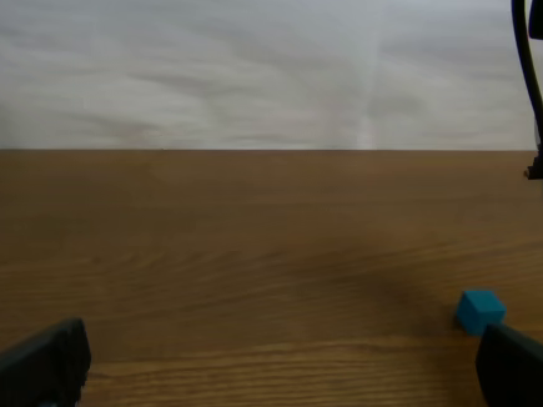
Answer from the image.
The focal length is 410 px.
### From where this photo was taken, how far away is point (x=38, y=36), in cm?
52.5 centimetres

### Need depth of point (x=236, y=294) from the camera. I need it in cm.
36.2 centimetres

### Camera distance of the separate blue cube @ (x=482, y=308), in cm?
32.8 centimetres

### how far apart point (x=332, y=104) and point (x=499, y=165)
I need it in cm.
29.6 centimetres

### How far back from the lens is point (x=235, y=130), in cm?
63.0 centimetres

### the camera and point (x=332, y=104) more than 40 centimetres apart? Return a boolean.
True

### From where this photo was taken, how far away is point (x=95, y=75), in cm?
56.0 centimetres

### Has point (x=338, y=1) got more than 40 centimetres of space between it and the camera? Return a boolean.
True

